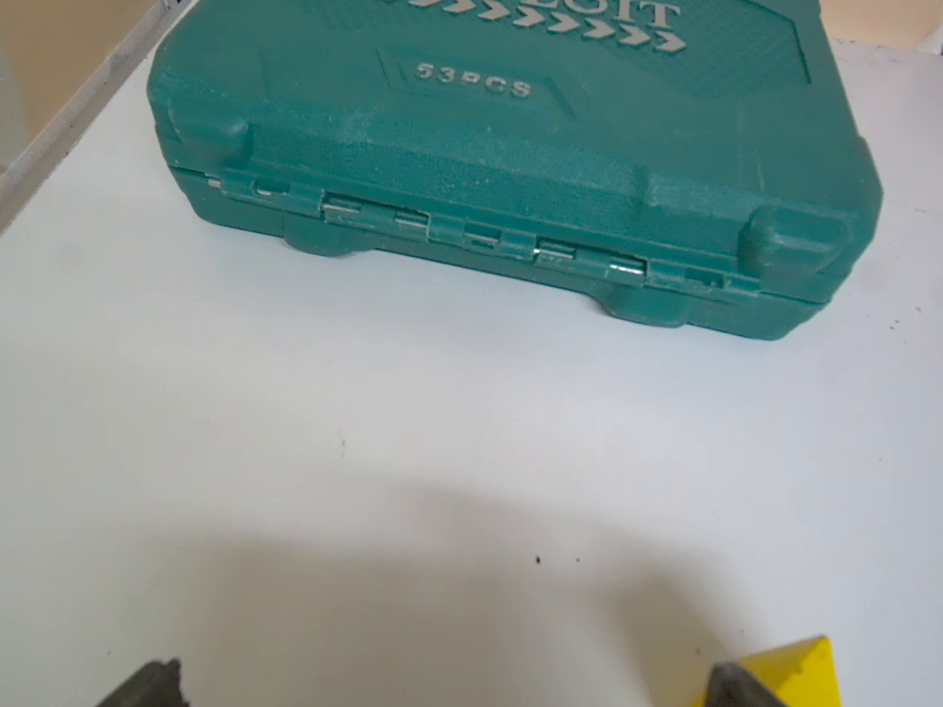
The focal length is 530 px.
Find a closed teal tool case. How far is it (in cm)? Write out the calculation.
Pixel: (507, 123)
Endpoints: (163, 40), (874, 166)
Size in the image = √((874 − 163)² + (166 − 40)²) = 722 px
True size ≈ 23.7 cm
Depth = focal length × true size / size in the image = 530 × 23.7 / 722 = 17.4 cm
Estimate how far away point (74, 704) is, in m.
0.130
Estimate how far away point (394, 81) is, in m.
0.177
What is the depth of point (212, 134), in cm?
17.3
